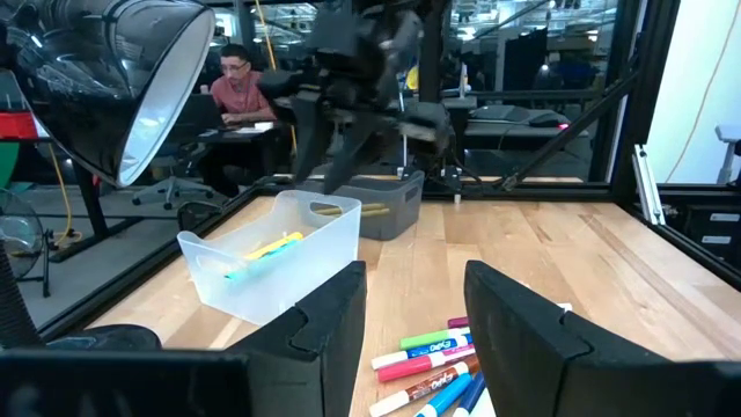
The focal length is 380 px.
The green marker, left of the hand or right of it?
Answer: Right.
Along the approach vector, what's the offset from the TCP to the green marker?
Answer: 19.2 centimeters.
